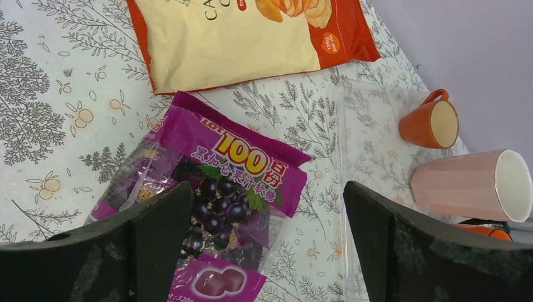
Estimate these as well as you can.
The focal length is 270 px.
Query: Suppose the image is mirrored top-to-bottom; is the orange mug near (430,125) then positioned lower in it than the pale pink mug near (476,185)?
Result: Yes.
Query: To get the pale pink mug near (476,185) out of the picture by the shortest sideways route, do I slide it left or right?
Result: Right.
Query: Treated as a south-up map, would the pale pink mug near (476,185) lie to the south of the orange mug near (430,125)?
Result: No.
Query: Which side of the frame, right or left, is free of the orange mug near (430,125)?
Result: Left.
